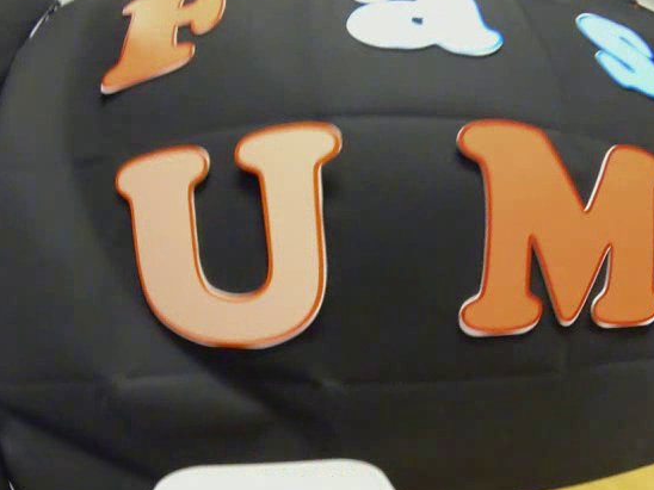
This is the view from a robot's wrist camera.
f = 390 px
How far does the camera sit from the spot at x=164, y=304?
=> 52.3 cm
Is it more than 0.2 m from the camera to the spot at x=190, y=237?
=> yes
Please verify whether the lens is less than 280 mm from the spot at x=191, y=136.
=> no
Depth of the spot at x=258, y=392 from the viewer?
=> 51.8 cm
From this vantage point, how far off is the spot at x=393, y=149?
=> 50.0 cm
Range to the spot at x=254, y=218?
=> 52.7 cm
